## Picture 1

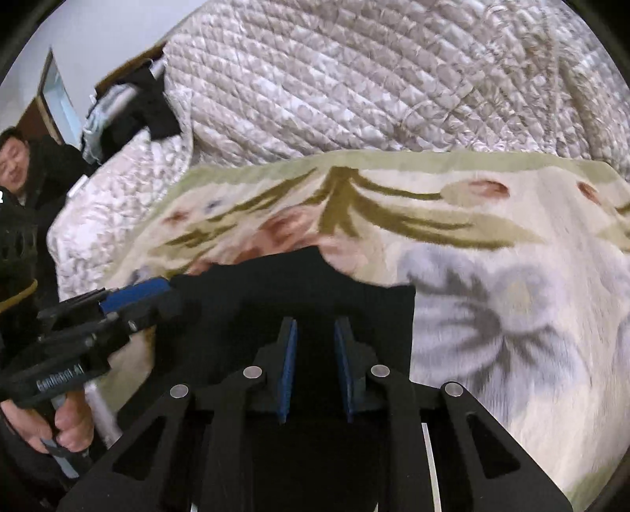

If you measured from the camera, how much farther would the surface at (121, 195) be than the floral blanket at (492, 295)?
21.4 cm
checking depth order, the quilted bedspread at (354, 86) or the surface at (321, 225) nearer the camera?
the surface at (321, 225)
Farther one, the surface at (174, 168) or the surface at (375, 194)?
the surface at (174, 168)
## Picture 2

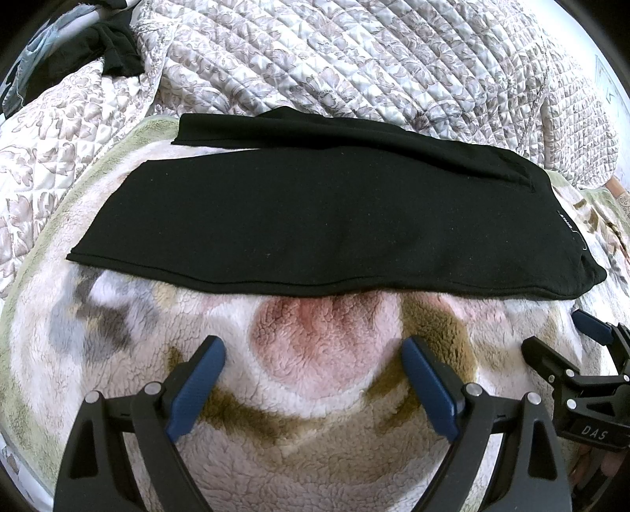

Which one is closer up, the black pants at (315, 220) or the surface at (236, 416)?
the surface at (236, 416)
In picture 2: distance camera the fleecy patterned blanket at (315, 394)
9.5 cm
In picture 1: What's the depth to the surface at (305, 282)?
18.1 cm
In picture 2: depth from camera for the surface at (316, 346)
11.0 cm
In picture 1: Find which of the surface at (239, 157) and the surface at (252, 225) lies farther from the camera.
the surface at (239, 157)
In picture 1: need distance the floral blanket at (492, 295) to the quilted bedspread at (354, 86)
37.1 cm
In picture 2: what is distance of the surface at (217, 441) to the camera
7.5 cm
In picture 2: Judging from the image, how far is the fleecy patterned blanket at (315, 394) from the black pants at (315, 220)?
10.4 cm
